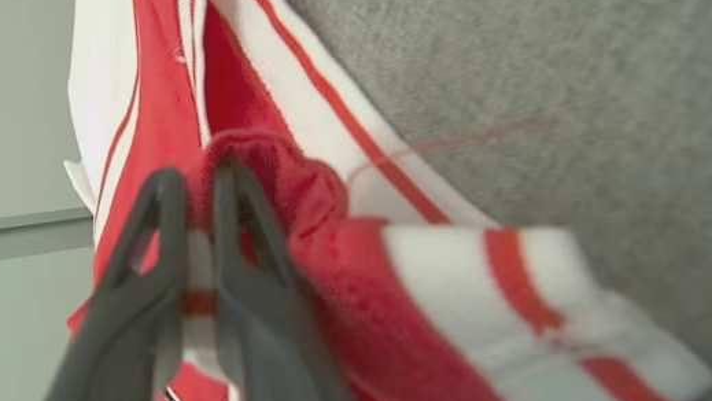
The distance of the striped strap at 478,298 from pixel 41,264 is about 79.0 cm.
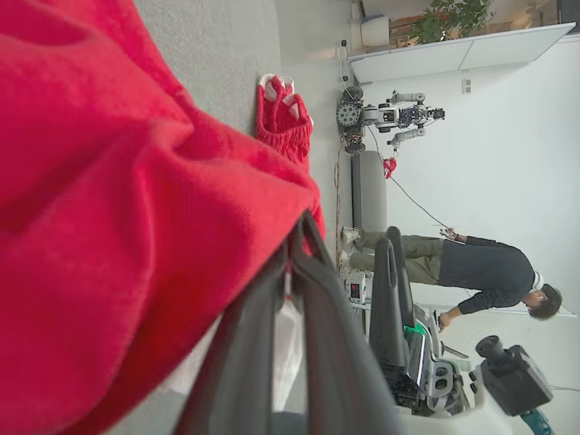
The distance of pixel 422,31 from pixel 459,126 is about 143.3 cm.
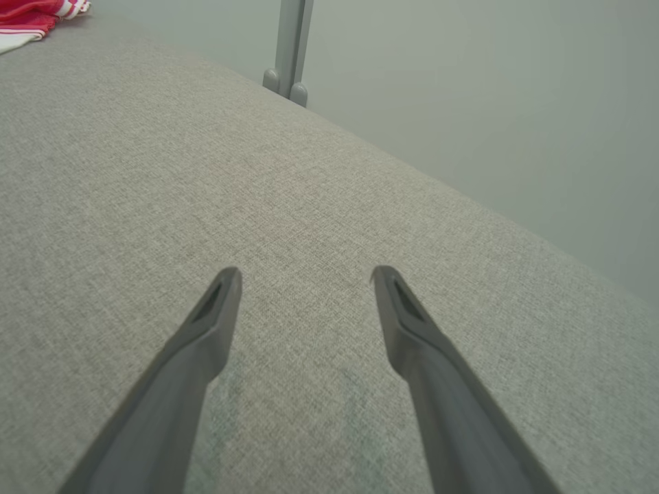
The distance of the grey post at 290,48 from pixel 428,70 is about 25.7 cm.
